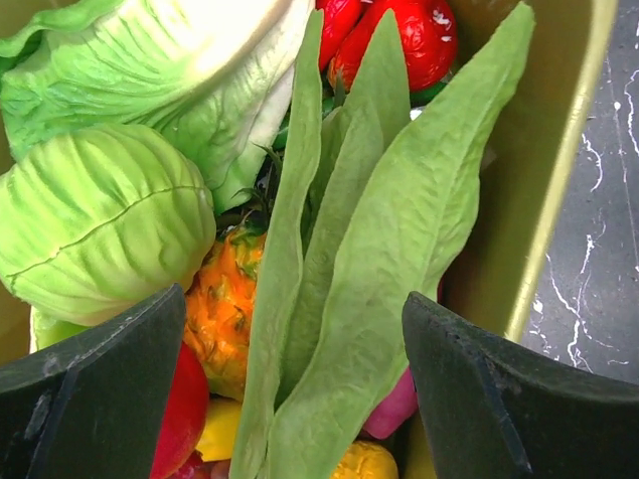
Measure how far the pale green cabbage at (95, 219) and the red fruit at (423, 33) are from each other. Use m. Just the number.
0.17
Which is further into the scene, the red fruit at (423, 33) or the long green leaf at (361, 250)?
red fruit
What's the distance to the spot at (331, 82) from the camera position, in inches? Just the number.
9
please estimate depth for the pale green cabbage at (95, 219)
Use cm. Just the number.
16
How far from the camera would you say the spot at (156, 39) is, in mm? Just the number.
194
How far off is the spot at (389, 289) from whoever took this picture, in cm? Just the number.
16
